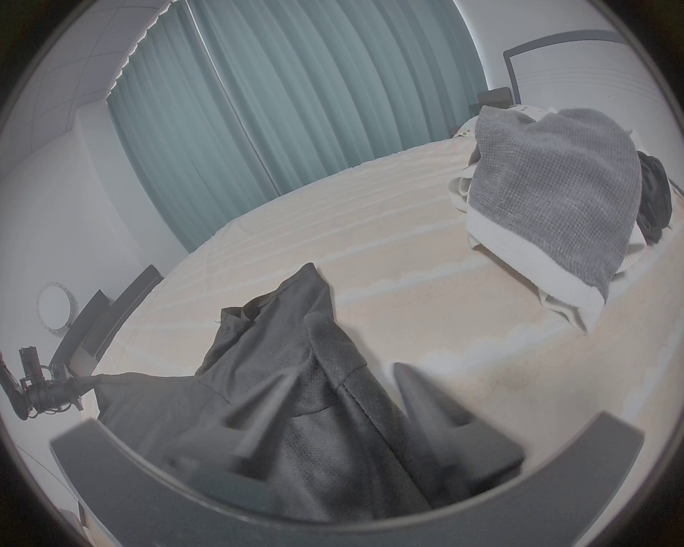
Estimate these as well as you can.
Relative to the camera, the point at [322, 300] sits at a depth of 18 cm.
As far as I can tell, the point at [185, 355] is 19 cm from the camera.
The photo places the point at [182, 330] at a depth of 25 cm.
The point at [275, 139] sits 110 cm from the camera.
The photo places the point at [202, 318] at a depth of 25 cm.
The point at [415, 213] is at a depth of 24 cm.
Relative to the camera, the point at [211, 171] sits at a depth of 125 cm.
